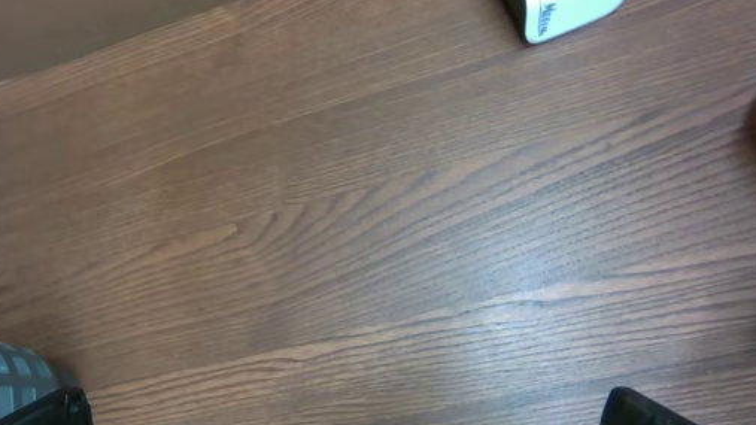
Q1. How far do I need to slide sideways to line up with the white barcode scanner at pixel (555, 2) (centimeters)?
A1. 17.6 centimeters to the right or so.

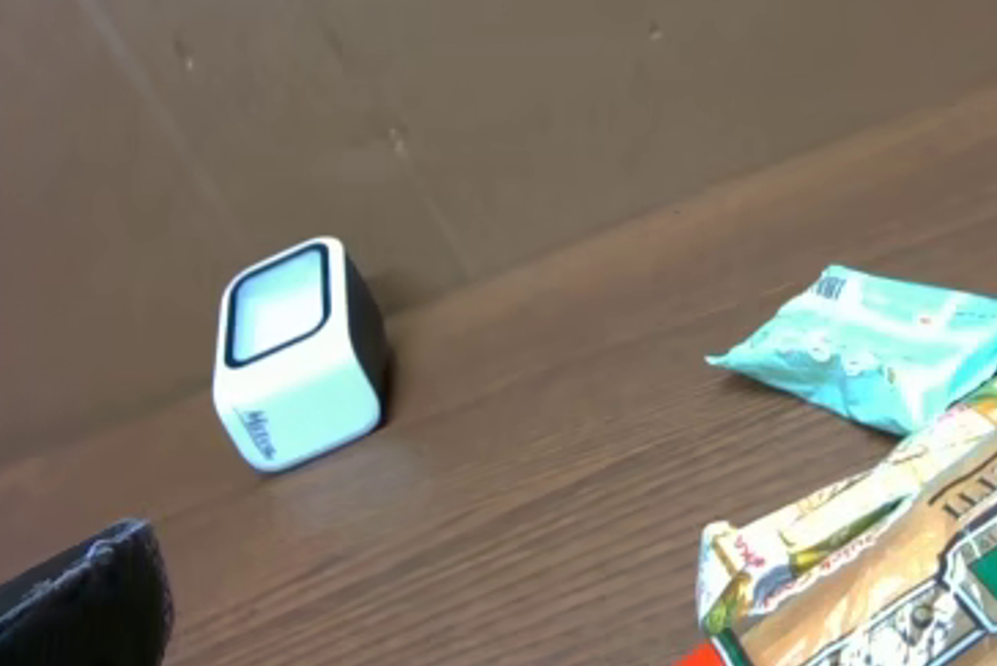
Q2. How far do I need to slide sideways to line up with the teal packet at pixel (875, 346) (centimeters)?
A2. 11.4 centimeters to the right or so.

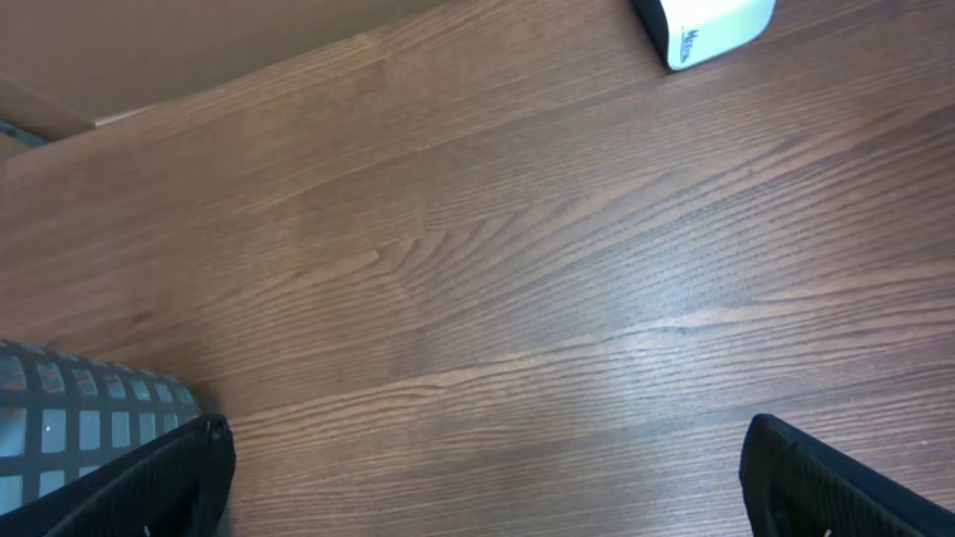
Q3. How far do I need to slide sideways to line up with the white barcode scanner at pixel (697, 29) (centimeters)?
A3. 17.6 centimeters to the right or so.

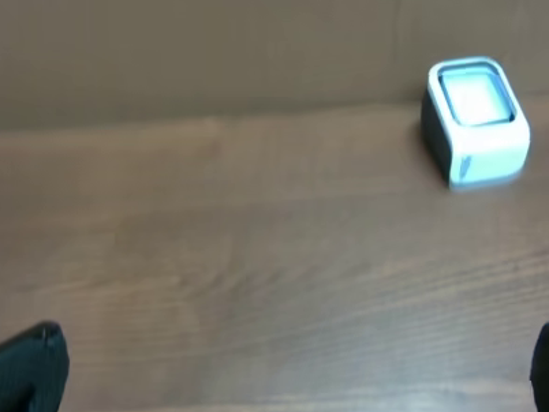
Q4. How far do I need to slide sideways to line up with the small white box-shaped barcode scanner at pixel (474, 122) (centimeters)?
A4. 19.4 centimeters to the right or so.

